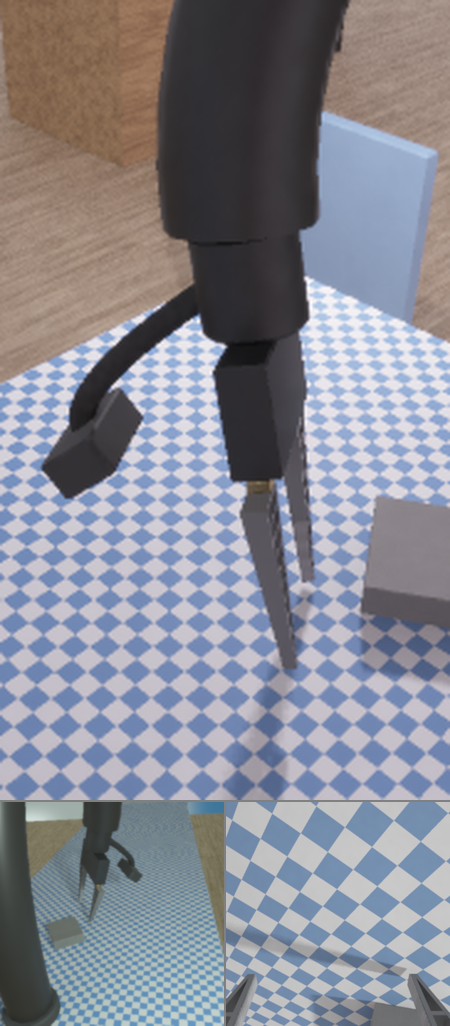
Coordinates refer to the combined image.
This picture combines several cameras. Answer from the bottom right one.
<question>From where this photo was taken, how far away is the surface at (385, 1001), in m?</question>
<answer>Looks like 0.155 m.</answer>
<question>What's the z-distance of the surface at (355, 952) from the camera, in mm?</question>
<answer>133 mm, roughly.</answer>
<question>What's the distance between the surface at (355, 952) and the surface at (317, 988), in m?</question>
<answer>approx 0.044 m</answer>
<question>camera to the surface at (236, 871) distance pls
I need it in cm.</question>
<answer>Its depth is about 11.5 cm.</answer>
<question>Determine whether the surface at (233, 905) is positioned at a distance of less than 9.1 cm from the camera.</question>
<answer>No</answer>
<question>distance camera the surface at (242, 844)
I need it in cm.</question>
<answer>About 10.6 cm from the camera.</answer>
